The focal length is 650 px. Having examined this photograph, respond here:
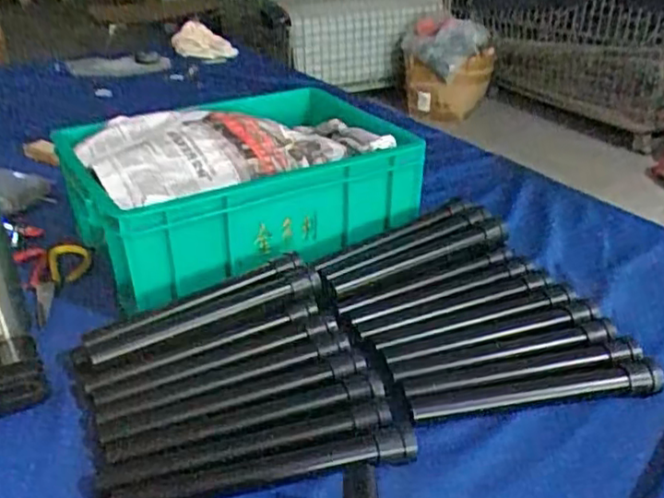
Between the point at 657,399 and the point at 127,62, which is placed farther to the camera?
the point at 127,62

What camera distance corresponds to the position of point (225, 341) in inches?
25.62

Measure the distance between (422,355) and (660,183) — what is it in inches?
86.49

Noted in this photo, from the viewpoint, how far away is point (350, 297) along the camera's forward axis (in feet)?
2.349

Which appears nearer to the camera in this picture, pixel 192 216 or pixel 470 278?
pixel 192 216

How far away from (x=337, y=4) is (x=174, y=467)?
1.856m

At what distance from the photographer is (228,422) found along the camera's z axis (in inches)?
22.46

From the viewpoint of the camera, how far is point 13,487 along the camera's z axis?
1.768ft

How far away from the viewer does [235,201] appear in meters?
0.695

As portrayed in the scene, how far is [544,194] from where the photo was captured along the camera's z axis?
3.307 ft

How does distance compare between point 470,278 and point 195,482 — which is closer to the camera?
point 195,482

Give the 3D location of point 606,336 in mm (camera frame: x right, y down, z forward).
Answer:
(282, 89, 658)

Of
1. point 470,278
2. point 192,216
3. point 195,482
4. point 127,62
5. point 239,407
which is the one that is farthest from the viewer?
point 127,62

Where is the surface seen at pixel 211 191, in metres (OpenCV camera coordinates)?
(-0.124, -0.059, 0.680)

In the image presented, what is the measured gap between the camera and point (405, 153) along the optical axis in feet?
2.586

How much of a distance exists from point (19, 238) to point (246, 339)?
0.367 m

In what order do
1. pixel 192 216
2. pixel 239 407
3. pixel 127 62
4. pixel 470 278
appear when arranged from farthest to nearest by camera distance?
pixel 127 62 > pixel 470 278 > pixel 192 216 > pixel 239 407

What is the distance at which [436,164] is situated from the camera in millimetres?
1048

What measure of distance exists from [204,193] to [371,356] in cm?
23.7

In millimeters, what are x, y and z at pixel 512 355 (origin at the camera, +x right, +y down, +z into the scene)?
(181, 107, 647)

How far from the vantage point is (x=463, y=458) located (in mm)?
548

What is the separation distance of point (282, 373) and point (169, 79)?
0.962 m

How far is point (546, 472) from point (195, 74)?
3.692ft
